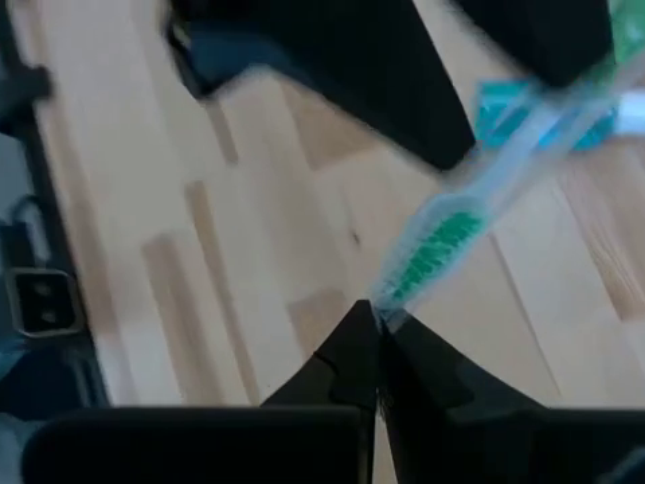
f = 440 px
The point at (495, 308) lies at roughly 24.7 centimetres from the camera.
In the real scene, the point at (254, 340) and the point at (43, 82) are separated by 25.5 centimetres, point to point.
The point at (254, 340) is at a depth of 28.0 centimetres.
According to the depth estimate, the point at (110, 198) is 31.6 centimetres from the camera.
